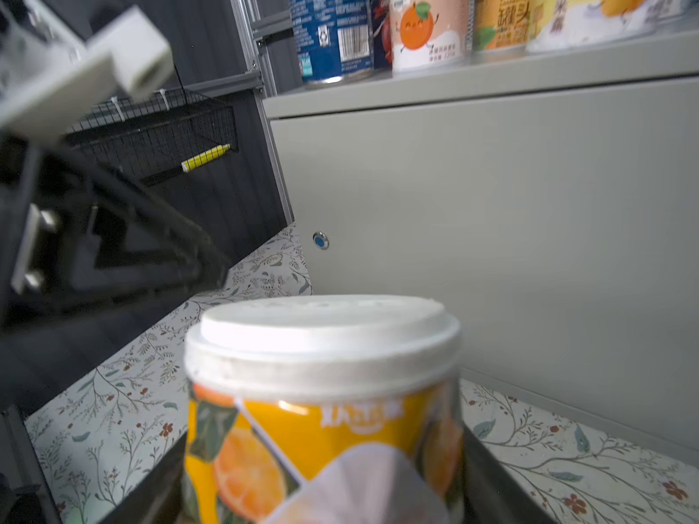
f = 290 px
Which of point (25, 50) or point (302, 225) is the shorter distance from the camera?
Going with point (25, 50).
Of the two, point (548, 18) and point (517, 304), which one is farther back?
My answer is point (517, 304).
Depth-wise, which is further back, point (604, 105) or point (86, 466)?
point (86, 466)
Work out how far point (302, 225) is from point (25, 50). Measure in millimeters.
About 313 millimetres, straight-line.
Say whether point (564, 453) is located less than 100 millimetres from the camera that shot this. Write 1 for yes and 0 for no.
0
